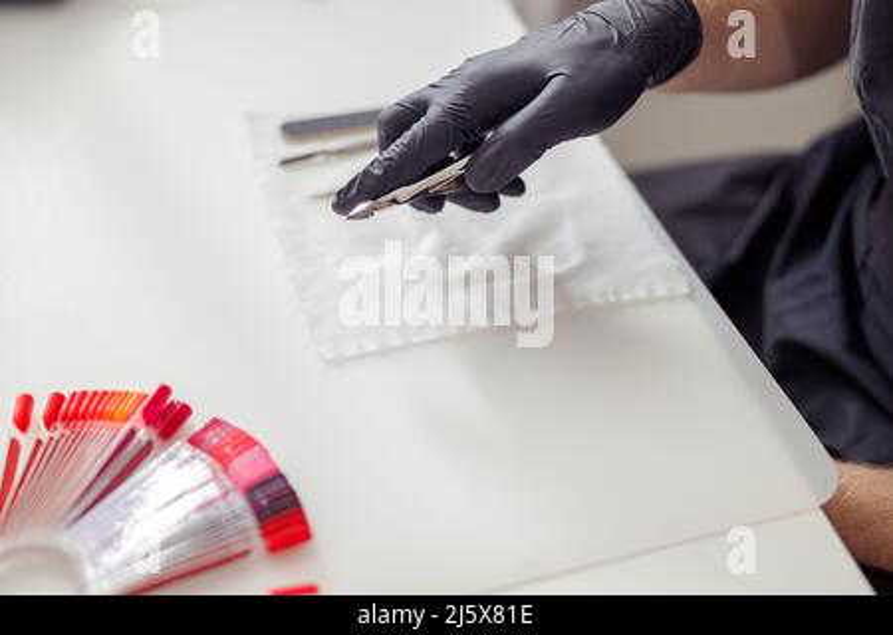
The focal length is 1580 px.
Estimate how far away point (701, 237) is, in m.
1.232
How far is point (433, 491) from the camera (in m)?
0.908
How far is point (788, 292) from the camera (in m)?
1.153
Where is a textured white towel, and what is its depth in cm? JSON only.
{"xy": [522, 227], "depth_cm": 105.7}
